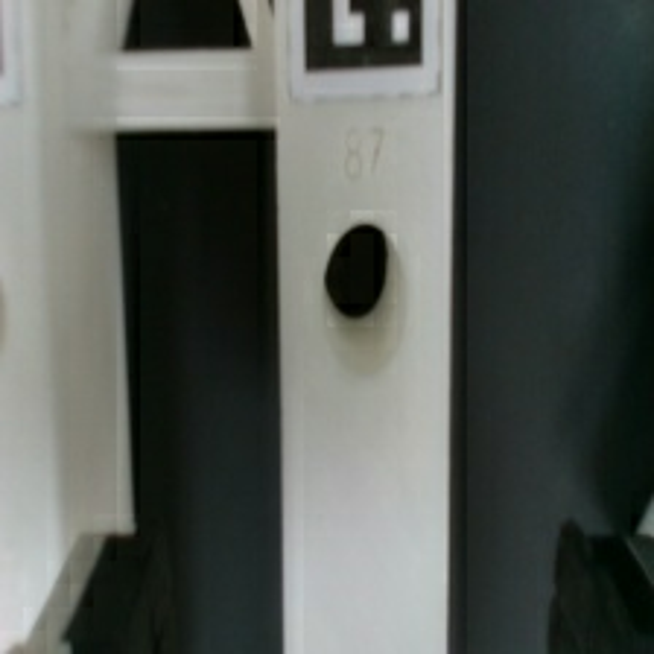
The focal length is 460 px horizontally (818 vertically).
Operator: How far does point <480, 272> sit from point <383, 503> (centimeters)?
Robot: Roughly 4.4 cm
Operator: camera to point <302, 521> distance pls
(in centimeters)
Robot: Roughly 8.4 cm
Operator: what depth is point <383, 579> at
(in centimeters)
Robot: Roughly 8.5 cm
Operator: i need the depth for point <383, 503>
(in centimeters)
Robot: Roughly 8.3 cm
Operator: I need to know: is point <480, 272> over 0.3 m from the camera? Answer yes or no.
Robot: No
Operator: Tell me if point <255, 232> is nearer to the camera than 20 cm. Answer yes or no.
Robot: Yes
